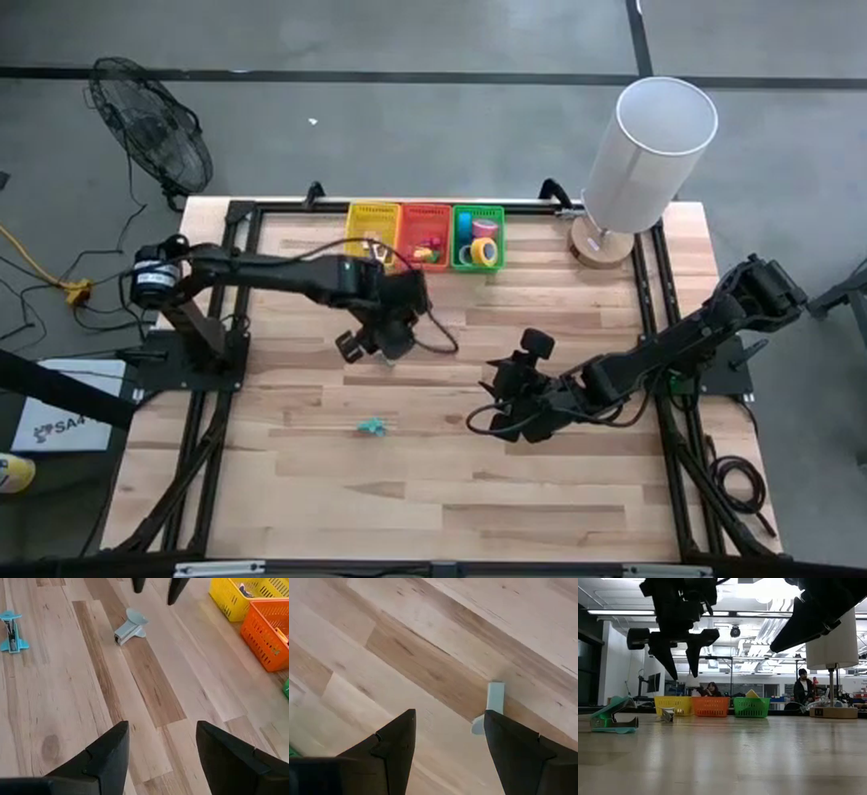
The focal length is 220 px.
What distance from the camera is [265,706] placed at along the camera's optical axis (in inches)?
11.82

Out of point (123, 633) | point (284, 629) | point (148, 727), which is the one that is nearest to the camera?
point (148, 727)

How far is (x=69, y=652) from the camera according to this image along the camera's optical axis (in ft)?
0.927

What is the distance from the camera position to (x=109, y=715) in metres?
0.245

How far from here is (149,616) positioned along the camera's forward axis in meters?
0.357

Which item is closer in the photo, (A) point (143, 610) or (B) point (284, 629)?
(A) point (143, 610)

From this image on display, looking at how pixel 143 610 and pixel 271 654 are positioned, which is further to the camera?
pixel 143 610

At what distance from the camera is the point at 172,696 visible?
27.7 centimetres

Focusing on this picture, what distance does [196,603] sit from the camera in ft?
1.335

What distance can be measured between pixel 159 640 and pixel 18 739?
0.225 metres

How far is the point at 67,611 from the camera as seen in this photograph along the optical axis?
0.324m

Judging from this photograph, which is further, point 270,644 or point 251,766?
point 270,644

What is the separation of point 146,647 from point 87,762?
264 mm

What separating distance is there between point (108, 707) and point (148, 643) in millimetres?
122

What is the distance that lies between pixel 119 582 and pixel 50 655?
20.1 centimetres

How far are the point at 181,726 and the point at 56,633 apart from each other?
8.05 inches

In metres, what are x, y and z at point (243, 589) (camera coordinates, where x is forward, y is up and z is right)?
(0.397, 0.176, 0.180)

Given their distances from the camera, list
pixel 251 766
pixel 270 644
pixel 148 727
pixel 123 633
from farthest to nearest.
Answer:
1. pixel 270 644
2. pixel 123 633
3. pixel 148 727
4. pixel 251 766

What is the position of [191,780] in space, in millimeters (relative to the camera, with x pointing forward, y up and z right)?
(222, -97, 49)

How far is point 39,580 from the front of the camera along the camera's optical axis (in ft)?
1.150

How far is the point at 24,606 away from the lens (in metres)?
0.311

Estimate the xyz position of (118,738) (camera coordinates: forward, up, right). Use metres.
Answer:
(0.084, -0.020, -0.010)

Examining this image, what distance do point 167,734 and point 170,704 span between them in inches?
1.61
